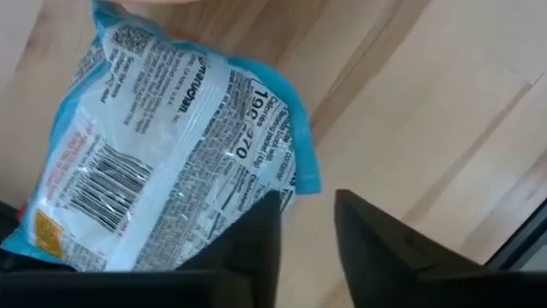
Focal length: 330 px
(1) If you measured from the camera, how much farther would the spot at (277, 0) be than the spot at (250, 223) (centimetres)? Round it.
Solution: The spot at (277, 0) sits 7 cm further back.
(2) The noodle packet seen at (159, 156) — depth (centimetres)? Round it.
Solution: Somewhere near 13 cm.
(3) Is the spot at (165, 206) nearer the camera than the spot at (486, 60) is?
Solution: Yep.
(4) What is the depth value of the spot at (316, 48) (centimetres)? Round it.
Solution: Roughly 16 cm from the viewpoint.
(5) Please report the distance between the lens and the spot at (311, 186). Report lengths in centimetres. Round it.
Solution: Maybe 12 cm.
